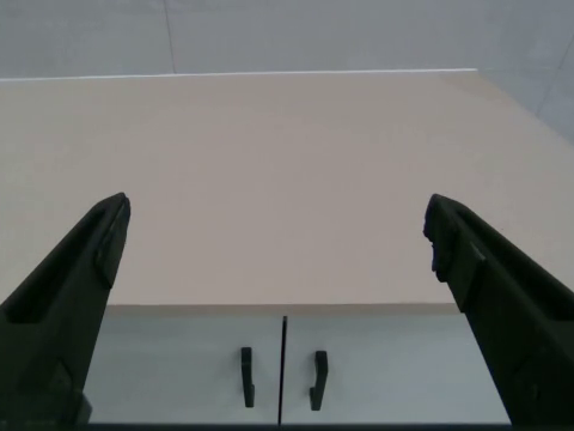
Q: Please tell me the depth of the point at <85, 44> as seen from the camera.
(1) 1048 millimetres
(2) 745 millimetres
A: 2
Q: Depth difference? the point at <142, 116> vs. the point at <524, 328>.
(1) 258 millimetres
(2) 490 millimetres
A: 2
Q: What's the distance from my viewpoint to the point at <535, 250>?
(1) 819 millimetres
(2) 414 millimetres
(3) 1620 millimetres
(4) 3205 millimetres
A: 2
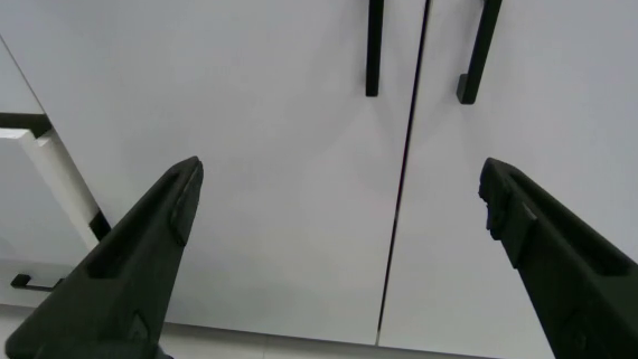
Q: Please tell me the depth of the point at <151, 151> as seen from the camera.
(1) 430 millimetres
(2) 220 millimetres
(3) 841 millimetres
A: 1
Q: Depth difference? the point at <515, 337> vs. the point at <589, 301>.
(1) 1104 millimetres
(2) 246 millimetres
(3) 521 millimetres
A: 3
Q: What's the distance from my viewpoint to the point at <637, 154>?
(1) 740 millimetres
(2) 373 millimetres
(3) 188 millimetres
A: 2
